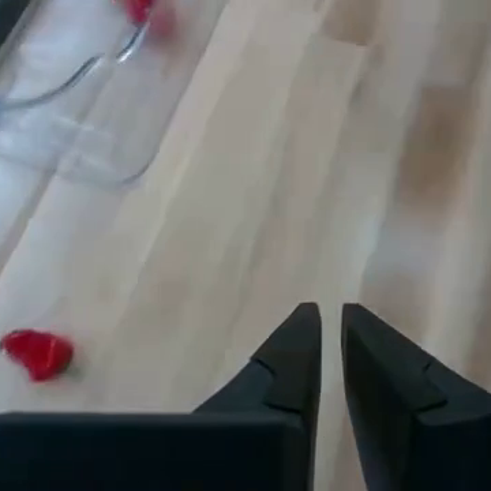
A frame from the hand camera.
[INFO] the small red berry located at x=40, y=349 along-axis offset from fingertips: 117 millimeters.
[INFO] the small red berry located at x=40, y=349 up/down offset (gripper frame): Down by 83 millimeters.
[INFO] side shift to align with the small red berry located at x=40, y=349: Left by 154 millimeters.
